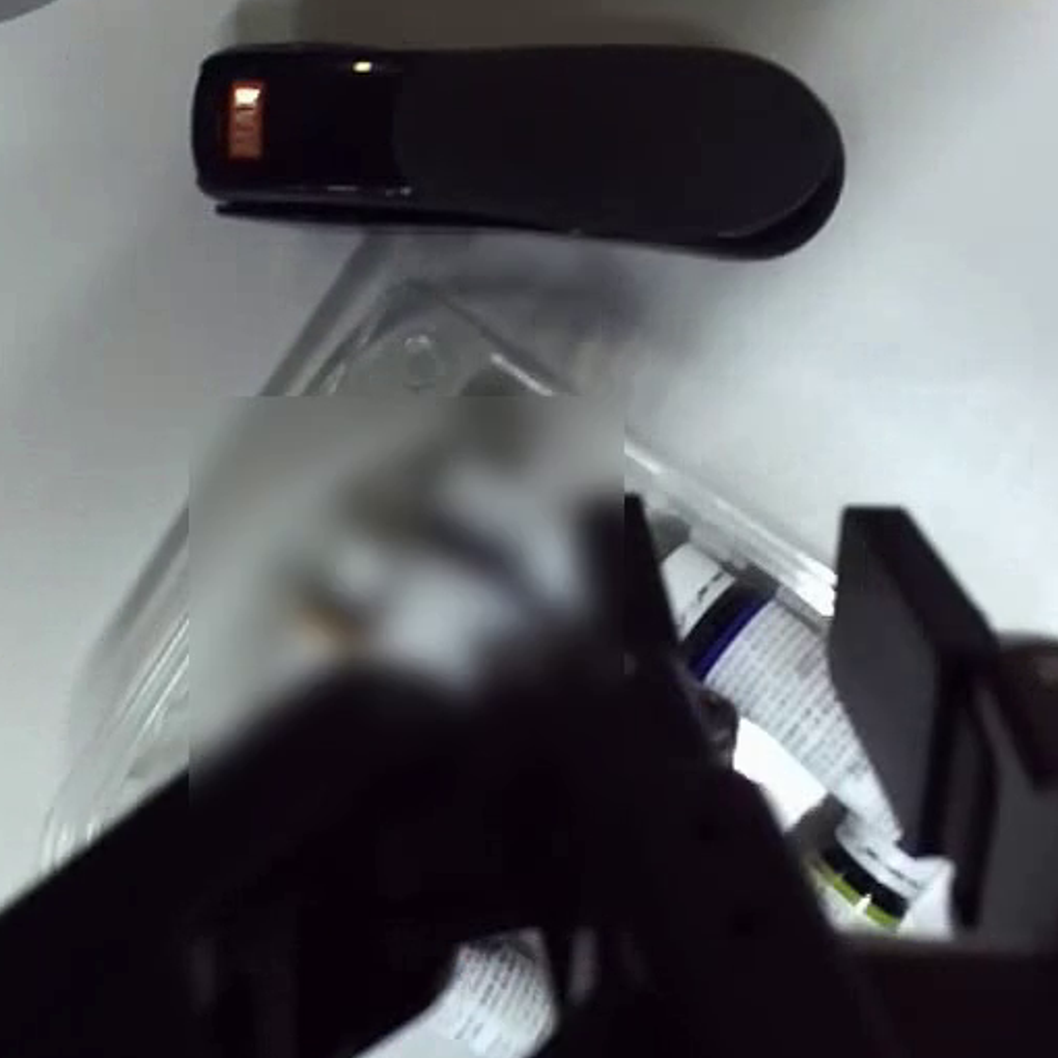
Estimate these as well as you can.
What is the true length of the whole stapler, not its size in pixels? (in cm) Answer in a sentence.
That's around 12.9 cm.
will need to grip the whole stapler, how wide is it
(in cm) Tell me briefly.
Maybe 3.6 cm.
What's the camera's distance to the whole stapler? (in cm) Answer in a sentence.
I'd estimate 29.5 cm.
